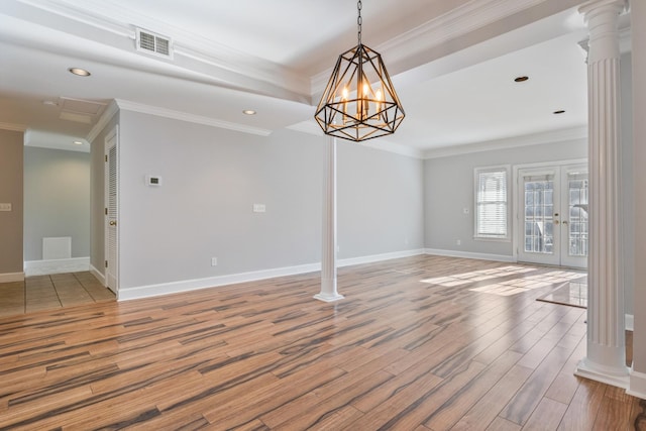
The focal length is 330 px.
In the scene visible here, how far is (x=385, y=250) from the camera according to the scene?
26.2ft

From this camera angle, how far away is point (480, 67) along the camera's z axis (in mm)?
3846

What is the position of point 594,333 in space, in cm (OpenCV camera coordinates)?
(191, 83, 230)

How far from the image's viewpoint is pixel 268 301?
4.28 meters

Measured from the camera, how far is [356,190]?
7332mm

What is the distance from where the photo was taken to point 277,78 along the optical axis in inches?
157

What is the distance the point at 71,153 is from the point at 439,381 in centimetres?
859

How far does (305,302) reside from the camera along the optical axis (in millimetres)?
4238

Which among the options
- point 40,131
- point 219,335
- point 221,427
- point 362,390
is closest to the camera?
point 221,427

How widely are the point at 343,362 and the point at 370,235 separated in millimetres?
5248

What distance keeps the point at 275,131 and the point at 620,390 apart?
5.40m

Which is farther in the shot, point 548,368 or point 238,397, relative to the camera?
point 548,368

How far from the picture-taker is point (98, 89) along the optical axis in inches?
149

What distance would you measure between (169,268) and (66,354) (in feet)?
6.82

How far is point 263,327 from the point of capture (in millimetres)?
3299

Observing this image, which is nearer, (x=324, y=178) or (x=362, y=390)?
(x=362, y=390)

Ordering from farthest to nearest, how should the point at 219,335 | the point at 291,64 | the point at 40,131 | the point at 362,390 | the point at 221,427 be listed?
the point at 40,131
the point at 291,64
the point at 219,335
the point at 362,390
the point at 221,427

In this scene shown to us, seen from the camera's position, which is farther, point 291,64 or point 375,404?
point 291,64

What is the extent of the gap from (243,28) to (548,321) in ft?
14.2

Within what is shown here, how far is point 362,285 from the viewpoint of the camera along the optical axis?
17.1 feet

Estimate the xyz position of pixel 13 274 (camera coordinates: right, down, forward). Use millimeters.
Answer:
(-5254, 994, 5543)

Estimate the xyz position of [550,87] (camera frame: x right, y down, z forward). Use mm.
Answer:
(3127, -1761, 4484)

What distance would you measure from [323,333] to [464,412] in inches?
58.5
